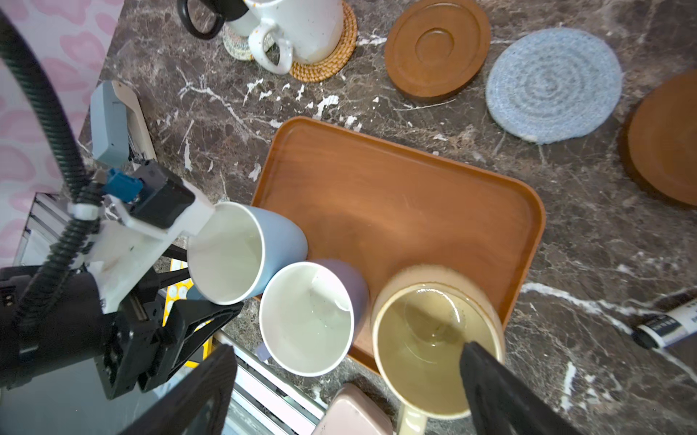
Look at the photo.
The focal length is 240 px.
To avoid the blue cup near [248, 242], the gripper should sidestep right.
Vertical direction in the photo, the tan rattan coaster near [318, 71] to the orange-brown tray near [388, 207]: down.
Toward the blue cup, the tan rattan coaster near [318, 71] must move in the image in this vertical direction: down.
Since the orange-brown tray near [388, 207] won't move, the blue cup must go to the right in the image to meet it.
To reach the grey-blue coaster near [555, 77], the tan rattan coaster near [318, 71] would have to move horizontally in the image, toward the right.
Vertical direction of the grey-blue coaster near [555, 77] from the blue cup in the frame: up
